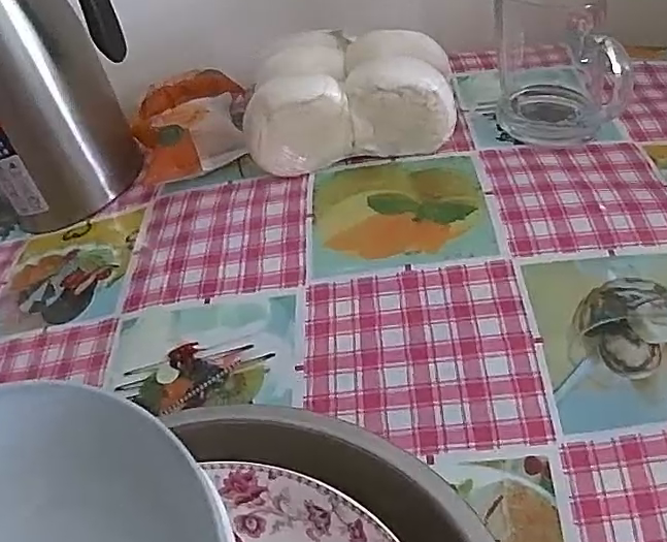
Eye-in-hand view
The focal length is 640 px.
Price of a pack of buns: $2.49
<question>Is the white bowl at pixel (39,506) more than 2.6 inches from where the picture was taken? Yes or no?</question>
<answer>yes</answer>
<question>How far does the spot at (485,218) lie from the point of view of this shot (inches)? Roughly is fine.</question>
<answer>15</answer>
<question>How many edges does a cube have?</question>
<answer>Twelve edges</answer>
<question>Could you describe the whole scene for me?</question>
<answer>A table against a pale wall is covered with a cloth that alternates pink checks and pictures of food. Along the back are a shiny metal container, an orange and white crumpled packet, a pack of white rounded items and a clear glass mug. In the front are a pale bowl, a grey-brown round pan and a dish with a pink floral pattern.</answer>
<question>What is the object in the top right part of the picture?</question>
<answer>It is a clear glass mug with a handle.</answer>
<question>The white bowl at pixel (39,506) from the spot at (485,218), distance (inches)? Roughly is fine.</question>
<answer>12</answer>
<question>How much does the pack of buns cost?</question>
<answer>The pack of buns costs $2.49.</answer>
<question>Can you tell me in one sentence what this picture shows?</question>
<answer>It shows a table with a pink checked, food-themed covering, holding some dishes, a glass mug, a metal flask-like container and a wrapped pack of white, bun-like rounds.</answer>
